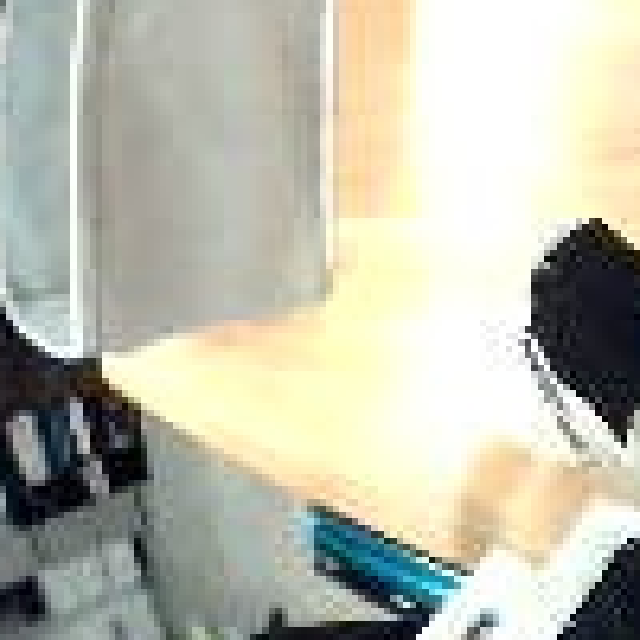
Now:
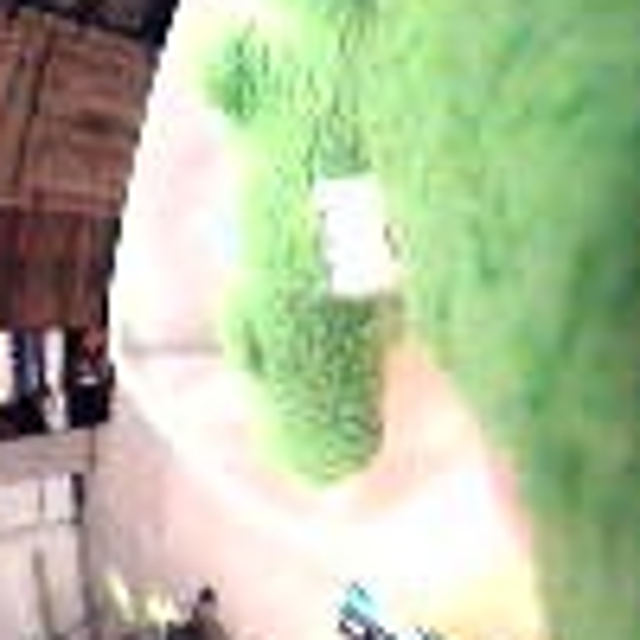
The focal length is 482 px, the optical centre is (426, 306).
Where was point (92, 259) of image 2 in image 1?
hidden
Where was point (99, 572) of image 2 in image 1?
[179, 626]
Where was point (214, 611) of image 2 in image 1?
[284, 626]
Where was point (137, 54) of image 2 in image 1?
hidden
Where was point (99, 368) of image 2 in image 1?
[124, 425]
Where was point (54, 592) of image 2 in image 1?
out of view
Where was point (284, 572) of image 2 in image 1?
hidden
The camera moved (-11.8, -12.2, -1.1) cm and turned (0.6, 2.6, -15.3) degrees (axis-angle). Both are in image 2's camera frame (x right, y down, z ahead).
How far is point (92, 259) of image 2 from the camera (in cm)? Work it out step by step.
Same point in image 1: hidden, so can't triangulate
Depth by eye ≈ 203.0 cm
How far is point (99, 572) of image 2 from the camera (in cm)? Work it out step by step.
Same point in image 1: (179, 626)
Lens distortion: too large to triangulate
Depth by eye ≈ 271.5 cm
